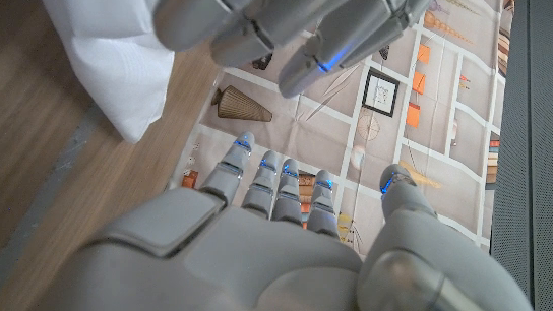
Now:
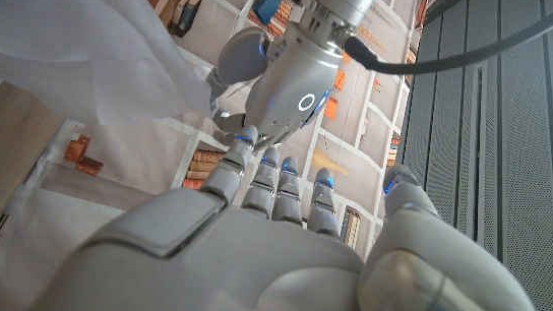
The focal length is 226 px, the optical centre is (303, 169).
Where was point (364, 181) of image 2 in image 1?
[460, 194]
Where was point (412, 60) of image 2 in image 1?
[504, 45]
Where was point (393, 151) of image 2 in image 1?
[494, 156]
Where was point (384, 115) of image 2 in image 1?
[477, 114]
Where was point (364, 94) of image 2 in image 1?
[450, 93]
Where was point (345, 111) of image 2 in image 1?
[429, 116]
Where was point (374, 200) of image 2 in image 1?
[476, 216]
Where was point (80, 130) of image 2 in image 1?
[191, 166]
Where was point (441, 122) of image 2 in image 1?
[545, 112]
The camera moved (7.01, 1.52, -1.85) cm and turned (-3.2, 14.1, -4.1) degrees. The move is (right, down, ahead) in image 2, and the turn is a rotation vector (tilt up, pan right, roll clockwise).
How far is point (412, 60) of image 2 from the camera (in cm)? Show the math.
In image 1: (504, 45)
Lens distortion: small, but non-square pixels can throw off triangulation
Depth by eye ≈ 94.1 cm
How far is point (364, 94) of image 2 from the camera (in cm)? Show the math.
In image 1: (450, 93)
Lens distortion: small, but non-square pixels can throw off triangulation
Depth by eye ≈ 78.3 cm
